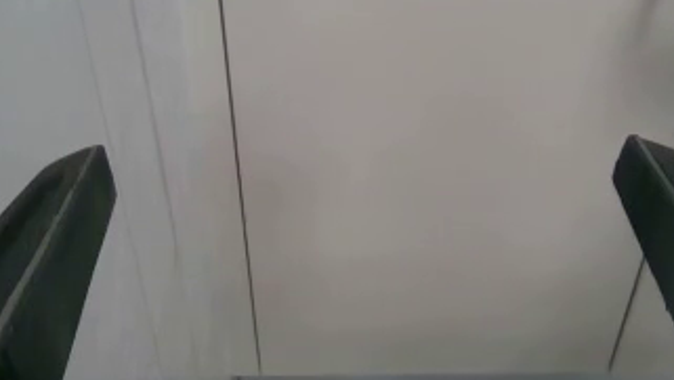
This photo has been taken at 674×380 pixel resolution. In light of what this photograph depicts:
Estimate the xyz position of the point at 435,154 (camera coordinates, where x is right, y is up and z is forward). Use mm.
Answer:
(90, 32, 630)

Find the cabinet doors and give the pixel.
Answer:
(444,82)

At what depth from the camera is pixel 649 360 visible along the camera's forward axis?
2.693 ft

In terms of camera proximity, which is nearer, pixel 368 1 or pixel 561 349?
pixel 368 1

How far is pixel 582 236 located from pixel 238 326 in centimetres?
37.4

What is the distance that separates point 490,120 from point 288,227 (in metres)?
0.22

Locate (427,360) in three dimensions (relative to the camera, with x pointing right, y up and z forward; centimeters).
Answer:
(10.4, -19.8, 79.7)

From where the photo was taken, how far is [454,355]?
0.80m

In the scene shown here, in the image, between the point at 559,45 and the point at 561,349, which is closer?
the point at 559,45

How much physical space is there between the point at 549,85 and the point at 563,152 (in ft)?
0.24

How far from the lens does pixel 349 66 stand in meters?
0.58

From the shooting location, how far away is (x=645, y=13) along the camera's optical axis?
0.56 metres

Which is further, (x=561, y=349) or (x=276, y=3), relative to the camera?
(x=561, y=349)

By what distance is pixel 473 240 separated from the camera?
0.69 metres

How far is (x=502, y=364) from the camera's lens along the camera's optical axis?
0.81m

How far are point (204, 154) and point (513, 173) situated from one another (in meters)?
0.29

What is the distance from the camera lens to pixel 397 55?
57.3 cm

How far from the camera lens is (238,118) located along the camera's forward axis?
60.1cm
